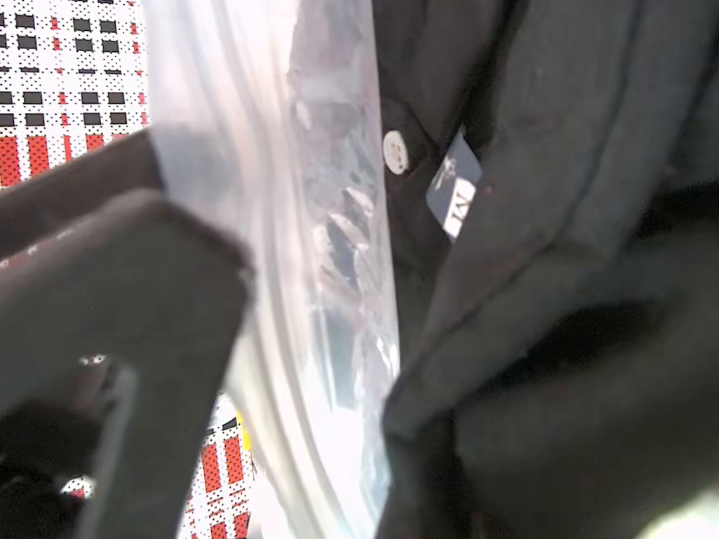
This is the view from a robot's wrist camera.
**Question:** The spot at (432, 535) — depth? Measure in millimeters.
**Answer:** 77 millimeters

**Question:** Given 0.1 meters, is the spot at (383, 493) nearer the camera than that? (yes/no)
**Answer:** No

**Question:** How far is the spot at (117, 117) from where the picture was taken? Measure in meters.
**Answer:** 0.810 meters

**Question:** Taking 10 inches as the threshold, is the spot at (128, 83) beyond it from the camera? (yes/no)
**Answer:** Yes

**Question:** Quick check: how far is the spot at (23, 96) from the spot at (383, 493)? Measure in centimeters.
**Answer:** 82.5 centimeters

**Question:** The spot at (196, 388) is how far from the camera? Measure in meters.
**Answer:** 0.069 meters

